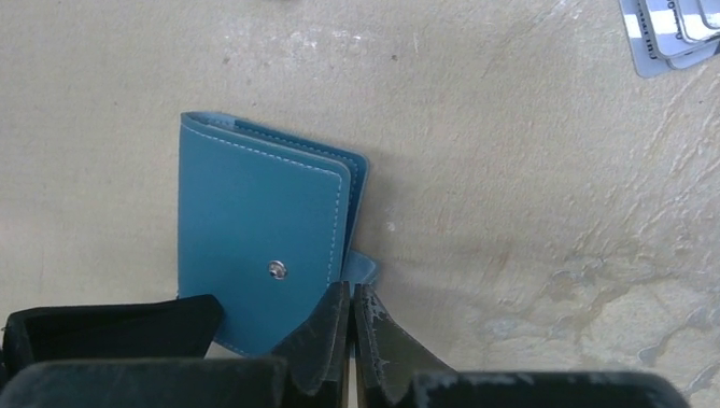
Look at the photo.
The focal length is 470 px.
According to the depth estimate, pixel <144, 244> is 227mm from the camera.
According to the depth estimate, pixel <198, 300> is 194mm from the camera.
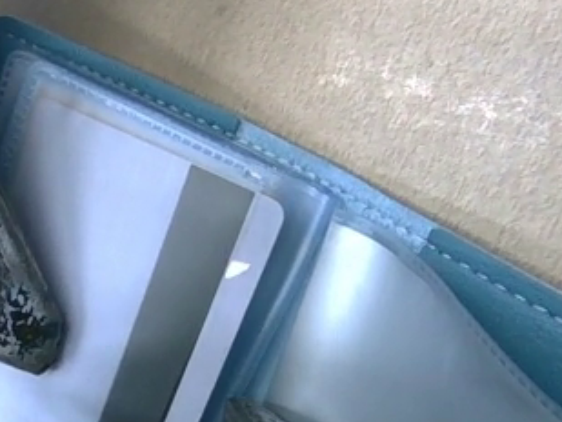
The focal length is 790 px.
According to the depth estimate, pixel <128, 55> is 174mm from the camera.
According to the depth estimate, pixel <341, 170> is 141mm from the camera.
